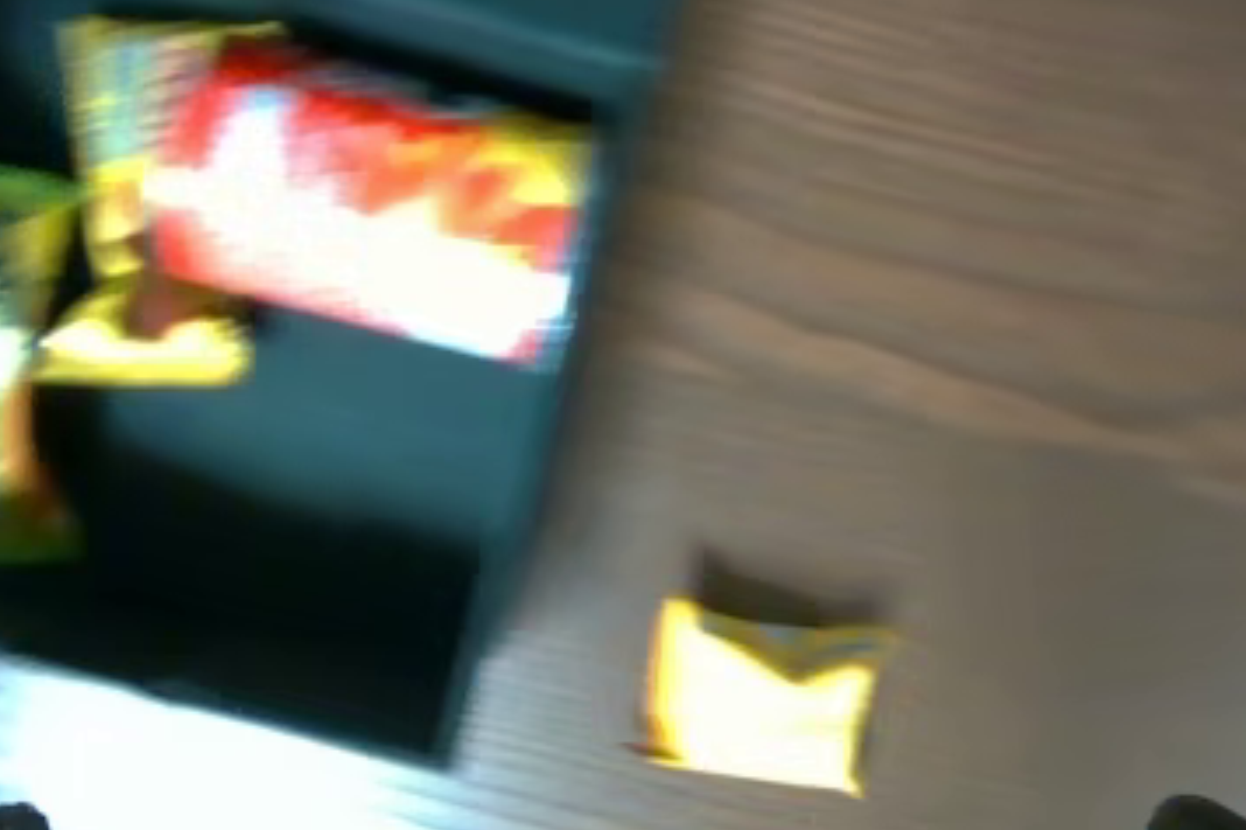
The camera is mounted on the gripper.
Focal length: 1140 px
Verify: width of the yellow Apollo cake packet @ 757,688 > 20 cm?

no

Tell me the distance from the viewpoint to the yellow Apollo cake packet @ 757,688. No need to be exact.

It's 34 cm away.

